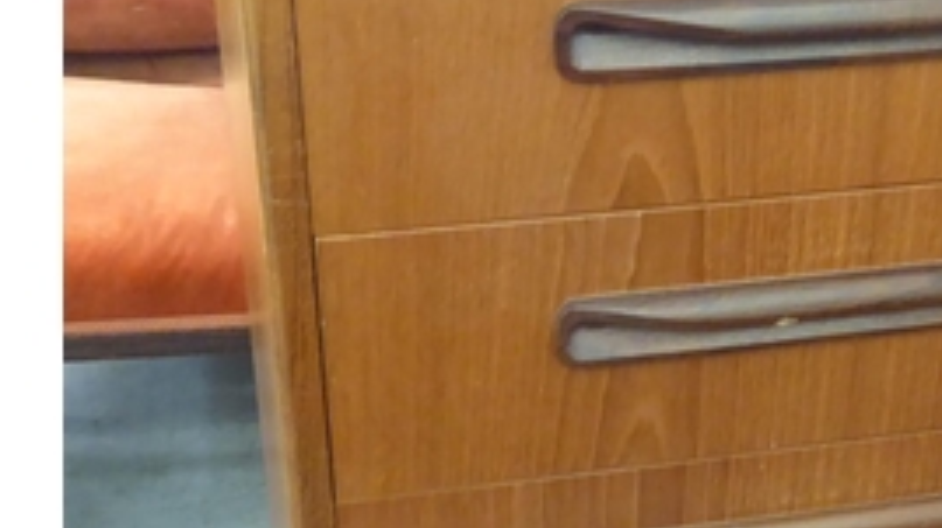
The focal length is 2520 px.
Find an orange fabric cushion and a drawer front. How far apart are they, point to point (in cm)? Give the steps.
Orange fabric cushion: at (148, 204), depth: about 211.9 cm
Drawer front: at (604, 145), depth: about 118.8 cm
Gap across the image: about 45.7 cm
Depth gap = 211.9 - 118.8 = 93.1 cm
Total distance = sqrt(gap across the image^2 + depth gap^2) = sqrt(45.7^2 + 93.1^2) = 103.7 cm
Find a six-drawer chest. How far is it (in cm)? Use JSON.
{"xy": [775, 386], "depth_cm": 129.5}
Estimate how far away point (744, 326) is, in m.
1.262
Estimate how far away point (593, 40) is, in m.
1.162
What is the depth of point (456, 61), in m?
1.148
